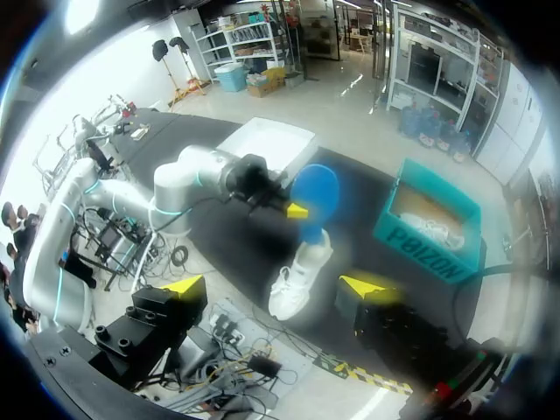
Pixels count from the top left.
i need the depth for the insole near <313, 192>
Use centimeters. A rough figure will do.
31 centimeters

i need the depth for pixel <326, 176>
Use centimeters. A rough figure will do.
27 centimeters

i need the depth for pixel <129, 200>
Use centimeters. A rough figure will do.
41 centimeters

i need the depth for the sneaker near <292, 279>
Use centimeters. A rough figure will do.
45 centimeters

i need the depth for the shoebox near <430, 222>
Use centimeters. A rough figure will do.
46 centimeters

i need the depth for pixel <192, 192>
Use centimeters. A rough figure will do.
44 centimeters

